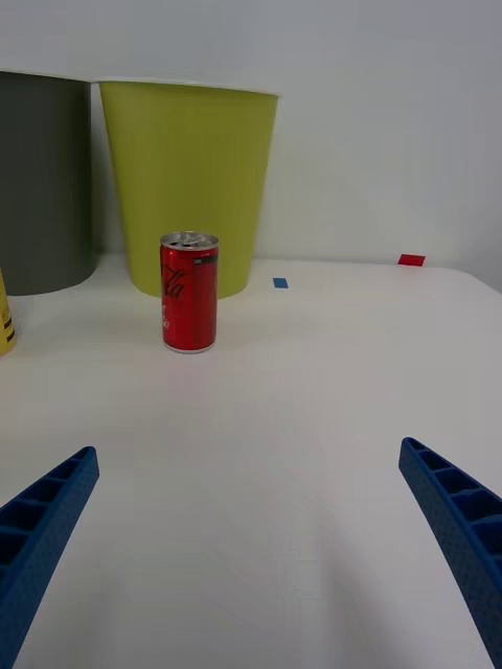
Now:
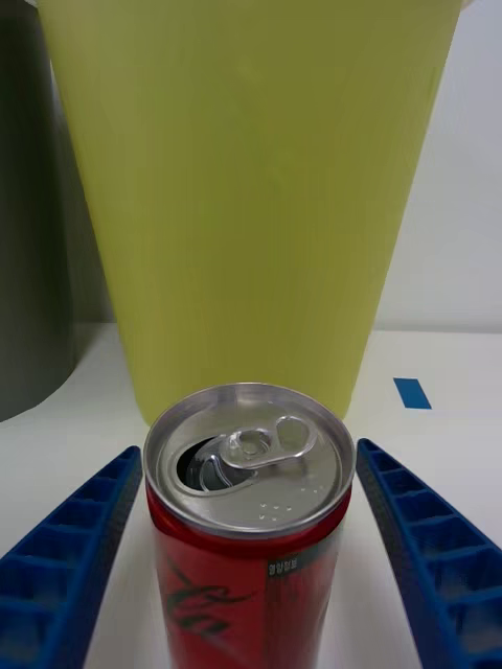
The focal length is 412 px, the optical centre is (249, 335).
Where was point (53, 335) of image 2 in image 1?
[86, 247]
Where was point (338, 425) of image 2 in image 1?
[215, 238]
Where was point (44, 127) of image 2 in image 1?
[89, 137]
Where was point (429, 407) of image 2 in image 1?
[287, 287]
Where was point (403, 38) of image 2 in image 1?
[244, 117]
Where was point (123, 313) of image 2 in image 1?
[131, 228]
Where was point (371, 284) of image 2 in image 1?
[247, 216]
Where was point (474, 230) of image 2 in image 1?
[320, 199]
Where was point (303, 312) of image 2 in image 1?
[214, 224]
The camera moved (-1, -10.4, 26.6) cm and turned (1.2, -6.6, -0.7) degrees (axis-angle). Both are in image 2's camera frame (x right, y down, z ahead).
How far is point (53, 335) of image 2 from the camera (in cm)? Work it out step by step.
In image 1: (86, 247)
Lens distortion: small
Without the rotation = (86, 247) rotated by (-1.2, 6.6, 0.7) degrees = (140, 257)
Shift in x = 140 - 53 = 87 px
Pixels from centre = 140 - 249 = -109 px
Depth = (focal length * move right - pixels from centre * move ahead) / shift = (412 * (-1) - (-109) * 26.6) / 87 = (-412 - (-2899.4)) / 87 = 2487.4 / 87 = 28.6 cm
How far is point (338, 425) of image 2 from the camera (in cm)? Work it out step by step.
In image 1: (215, 238)
Lens distortion: small
Without the rotation = (215, 238) rotated by (-1.2, 6.6, 0.7) degrees = (264, 247)
Shift in y = 247 - 425 = -178 px
Pixels from centre = 247 - 335 = -88 px
Depth = (focal length * move down - pixels from centre * move ahead) / shift = (412 * (-10.4) - (-88) * 26.6) / (-178) = (-4284.8 - (-2340.8)) / (-178) = -1944 / (-178) = 10.9 cm
